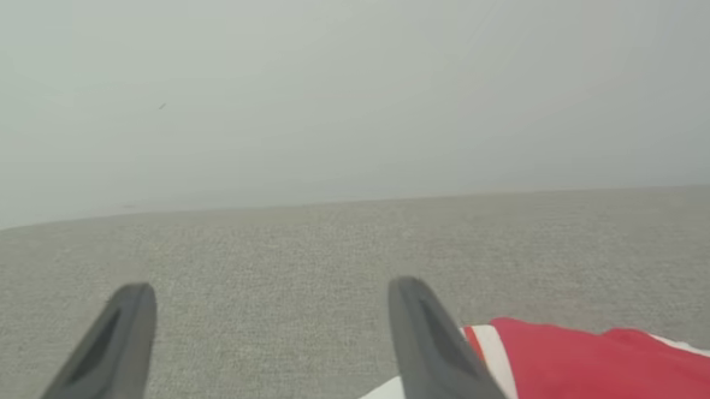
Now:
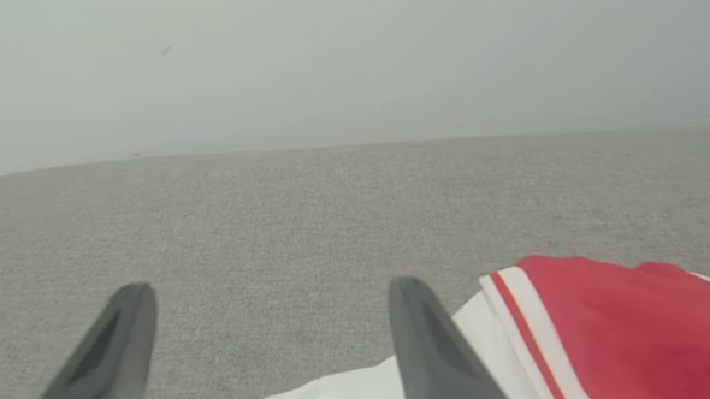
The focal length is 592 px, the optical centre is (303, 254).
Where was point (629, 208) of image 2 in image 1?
[603, 271]
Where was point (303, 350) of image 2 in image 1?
out of view
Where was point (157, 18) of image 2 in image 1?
[152, 77]
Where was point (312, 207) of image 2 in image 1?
[301, 268]
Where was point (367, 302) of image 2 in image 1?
[354, 366]
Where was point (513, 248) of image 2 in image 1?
[492, 311]
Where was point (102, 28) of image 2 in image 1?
[99, 86]
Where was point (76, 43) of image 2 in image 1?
[73, 100]
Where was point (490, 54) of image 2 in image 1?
[471, 113]
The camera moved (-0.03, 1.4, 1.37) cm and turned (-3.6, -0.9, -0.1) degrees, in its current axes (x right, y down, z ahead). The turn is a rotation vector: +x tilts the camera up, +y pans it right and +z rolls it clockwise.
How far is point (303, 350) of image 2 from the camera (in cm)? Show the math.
Same point in image 1: out of view, so can't triangulate
Estimated depth ~ 24.9 cm
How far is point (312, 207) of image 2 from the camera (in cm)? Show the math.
Same point in image 1: (301, 268)
Lens distortion: small
Corrected for the turn = (301, 268) rotated by (3.6, 0.9, 0.1) degrees = (310, 231)
Shift in y = 231 - 207 = 24 px
Pixels from centre = 231 - 254 = -23 px
Depth = (focal length * move down - pixels from centre * move ahead) / shift = (592 * 1.4 - (-23) * 1.37) / 24 = (828.8 - (-31.51)) / 24 = 860.31 / 24 = 35.8 cm
